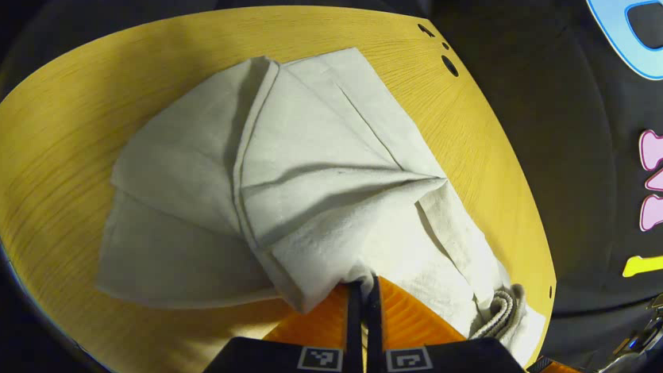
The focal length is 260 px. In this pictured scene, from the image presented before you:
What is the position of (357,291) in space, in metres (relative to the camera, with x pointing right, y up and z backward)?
(0.011, -0.058, -0.113)

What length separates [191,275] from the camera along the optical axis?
0.317 feet

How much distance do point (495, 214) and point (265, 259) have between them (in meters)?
0.336

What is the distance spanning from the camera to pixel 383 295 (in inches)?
4.29

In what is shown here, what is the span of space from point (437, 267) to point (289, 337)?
136mm

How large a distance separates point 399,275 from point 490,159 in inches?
12.69

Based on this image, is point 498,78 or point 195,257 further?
point 498,78

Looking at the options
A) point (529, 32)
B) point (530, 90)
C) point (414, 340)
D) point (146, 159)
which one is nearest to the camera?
point (414, 340)

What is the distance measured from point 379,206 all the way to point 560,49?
45.9 centimetres

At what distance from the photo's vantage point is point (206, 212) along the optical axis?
109mm

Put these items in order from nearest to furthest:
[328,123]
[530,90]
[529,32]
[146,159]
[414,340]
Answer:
[414,340]
[146,159]
[328,123]
[529,32]
[530,90]

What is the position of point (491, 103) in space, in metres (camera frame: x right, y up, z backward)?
(0.343, 0.202, -0.444)

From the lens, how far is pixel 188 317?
92 mm

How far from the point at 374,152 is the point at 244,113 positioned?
9.4 centimetres

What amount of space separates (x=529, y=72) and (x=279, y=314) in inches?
21.44

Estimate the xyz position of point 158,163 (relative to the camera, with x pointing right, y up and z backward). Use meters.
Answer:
(-0.084, 0.011, -0.102)

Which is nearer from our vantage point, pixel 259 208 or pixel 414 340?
pixel 414 340

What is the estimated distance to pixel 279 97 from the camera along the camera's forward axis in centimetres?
13.9

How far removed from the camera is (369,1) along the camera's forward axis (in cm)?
37.2

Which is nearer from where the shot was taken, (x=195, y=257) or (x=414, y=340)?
(x=414, y=340)

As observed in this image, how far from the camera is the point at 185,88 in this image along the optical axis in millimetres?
120

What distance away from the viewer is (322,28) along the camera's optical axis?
209mm

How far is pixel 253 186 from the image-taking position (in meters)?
0.121
